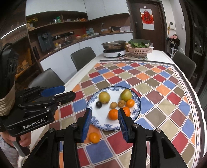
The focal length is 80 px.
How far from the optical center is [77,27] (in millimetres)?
1511

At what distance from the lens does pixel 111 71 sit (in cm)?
54.1

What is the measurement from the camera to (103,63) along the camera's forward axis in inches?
26.63

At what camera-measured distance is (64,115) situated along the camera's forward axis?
321 millimetres

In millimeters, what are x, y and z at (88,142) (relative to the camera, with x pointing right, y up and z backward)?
(-52, -174, -216)

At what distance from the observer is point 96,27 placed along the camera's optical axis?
1723 millimetres

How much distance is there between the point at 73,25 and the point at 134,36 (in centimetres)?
153.2

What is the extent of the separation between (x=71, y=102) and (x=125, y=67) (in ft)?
1.381

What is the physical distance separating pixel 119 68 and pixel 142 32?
196.5 cm

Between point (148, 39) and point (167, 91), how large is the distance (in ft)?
6.987

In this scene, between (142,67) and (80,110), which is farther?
(142,67)

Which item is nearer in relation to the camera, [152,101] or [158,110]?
[158,110]

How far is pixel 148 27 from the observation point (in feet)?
4.596

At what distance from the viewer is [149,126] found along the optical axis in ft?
0.705

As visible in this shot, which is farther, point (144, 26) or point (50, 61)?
point (144, 26)

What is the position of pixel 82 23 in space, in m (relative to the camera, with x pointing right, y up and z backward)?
(-0.601, 1.736, -1.501)

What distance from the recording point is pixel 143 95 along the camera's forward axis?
1.063ft

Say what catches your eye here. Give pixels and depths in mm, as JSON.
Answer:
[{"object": "hotpot pan", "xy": [114, 45], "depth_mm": 654}, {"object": "induction cooker", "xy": [114, 52], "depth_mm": 704}]
